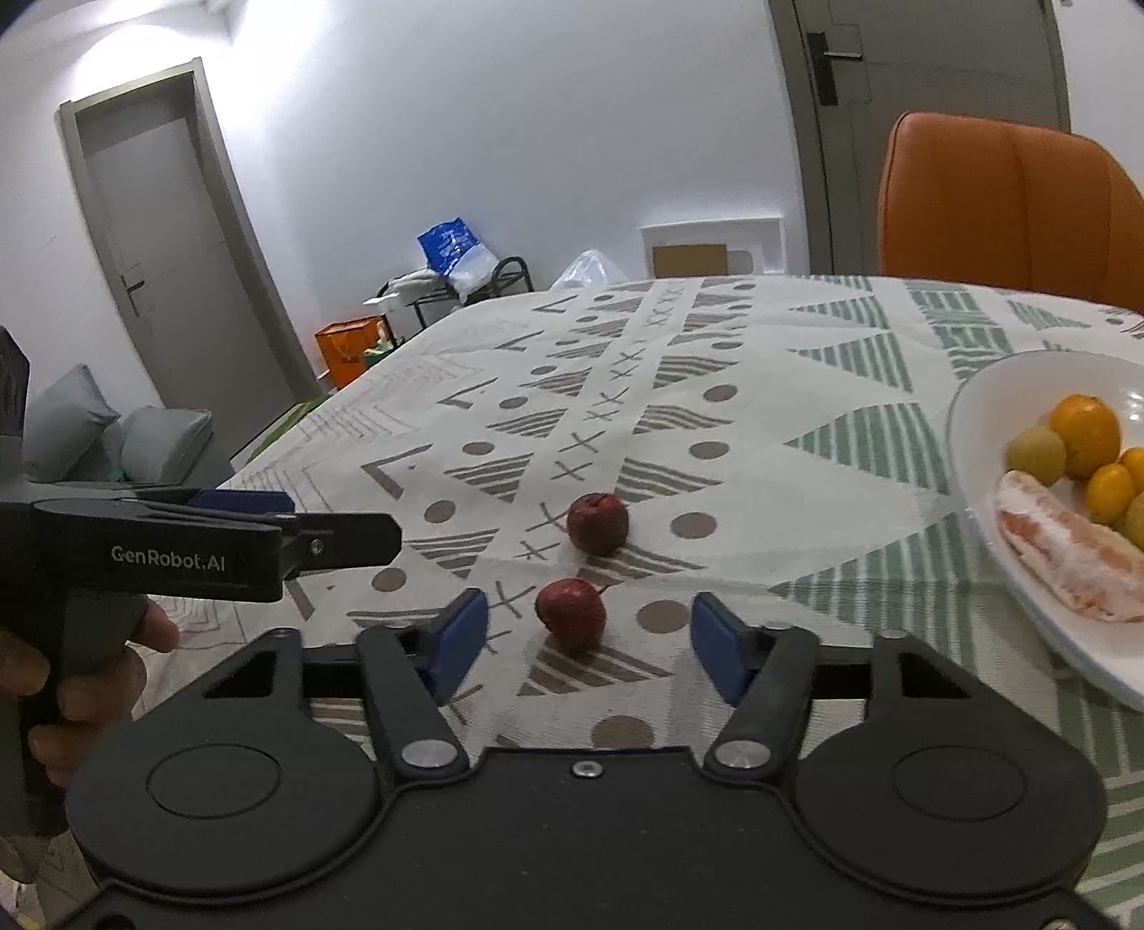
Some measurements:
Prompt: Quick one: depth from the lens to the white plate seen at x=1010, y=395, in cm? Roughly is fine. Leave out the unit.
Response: 18

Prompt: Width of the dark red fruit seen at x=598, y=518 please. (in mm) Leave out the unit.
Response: 24

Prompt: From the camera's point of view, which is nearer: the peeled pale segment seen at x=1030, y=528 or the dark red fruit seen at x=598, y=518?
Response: peeled pale segment

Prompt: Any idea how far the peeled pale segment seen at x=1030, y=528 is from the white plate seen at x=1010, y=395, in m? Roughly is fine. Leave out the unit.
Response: 0.08

